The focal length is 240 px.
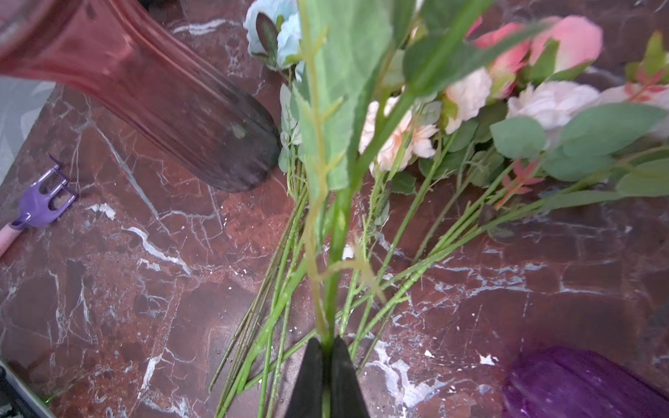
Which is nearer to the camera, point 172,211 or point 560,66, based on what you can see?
point 560,66

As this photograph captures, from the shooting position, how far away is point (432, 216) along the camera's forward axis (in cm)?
25.8

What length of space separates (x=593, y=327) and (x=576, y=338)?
0.053 ft

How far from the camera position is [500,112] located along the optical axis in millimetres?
238

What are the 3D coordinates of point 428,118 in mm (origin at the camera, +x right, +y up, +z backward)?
(82, 75, -220)

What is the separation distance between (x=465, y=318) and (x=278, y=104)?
1.002 feet

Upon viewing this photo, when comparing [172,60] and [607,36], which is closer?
[172,60]

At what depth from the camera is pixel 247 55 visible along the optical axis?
32.9 cm

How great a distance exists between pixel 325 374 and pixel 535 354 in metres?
0.232

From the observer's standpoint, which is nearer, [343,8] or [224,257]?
[343,8]

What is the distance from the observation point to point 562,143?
204 millimetres

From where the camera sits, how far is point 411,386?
0.773 ft

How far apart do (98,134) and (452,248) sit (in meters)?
0.502

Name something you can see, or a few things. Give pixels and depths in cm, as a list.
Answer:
- tabletop (116, 291): 30.2 cm
- vase (154, 104): 15.5 cm

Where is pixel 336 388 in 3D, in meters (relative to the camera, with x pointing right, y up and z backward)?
(0.000, -0.048, -0.069)

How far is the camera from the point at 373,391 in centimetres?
24.0

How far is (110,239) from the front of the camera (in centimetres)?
31.7

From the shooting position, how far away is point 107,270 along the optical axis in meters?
0.310
